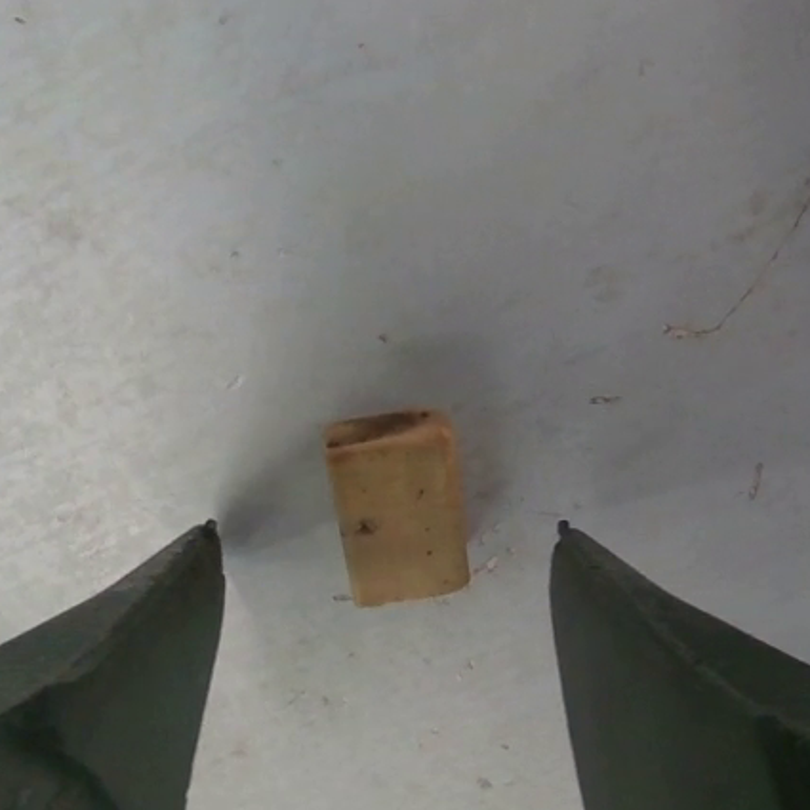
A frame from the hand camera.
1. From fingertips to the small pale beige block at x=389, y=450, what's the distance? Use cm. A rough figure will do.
2 cm
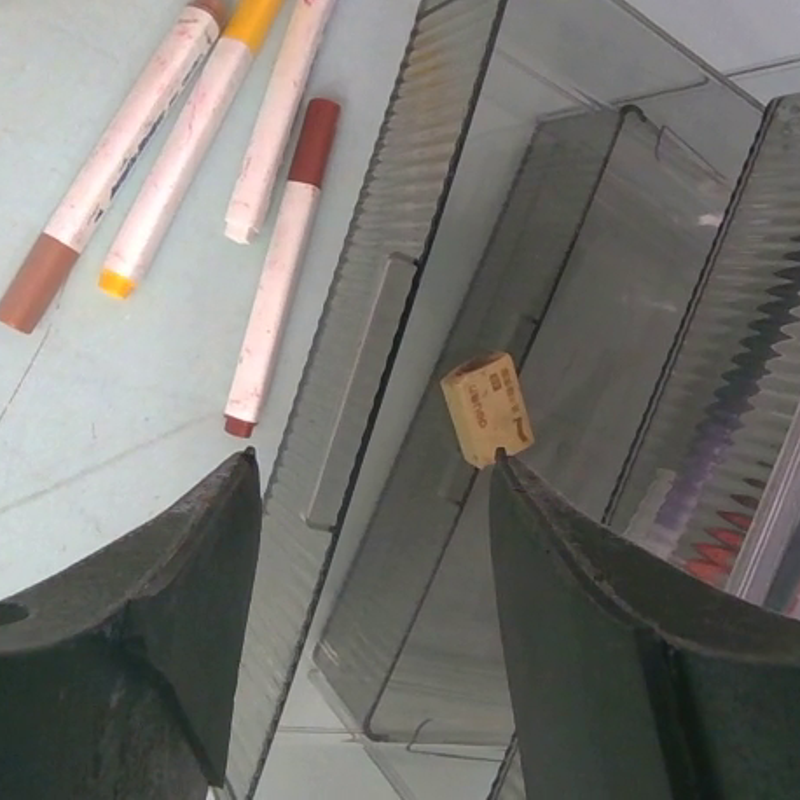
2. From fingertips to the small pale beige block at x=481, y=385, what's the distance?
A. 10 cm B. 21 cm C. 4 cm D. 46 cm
A
